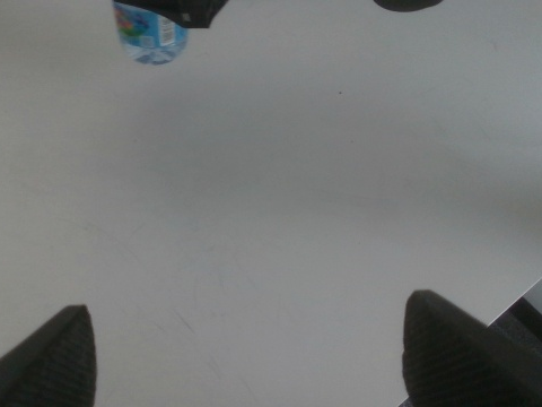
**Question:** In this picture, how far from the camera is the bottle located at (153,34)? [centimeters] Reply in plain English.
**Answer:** The camera is separated from the bottle located at (153,34) by 40.8 cm.

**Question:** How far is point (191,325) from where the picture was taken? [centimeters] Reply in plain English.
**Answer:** Point (191,325) is at a depth of 38.4 cm.

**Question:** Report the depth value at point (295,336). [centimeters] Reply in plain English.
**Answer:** Looking through the camera, point (295,336) is about 38.6 cm away.

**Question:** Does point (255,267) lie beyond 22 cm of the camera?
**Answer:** yes

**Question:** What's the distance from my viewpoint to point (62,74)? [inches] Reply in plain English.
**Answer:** In this image, the depth of point (62,74) is roughly 20.7 in.

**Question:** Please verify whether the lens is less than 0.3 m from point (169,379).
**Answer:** no

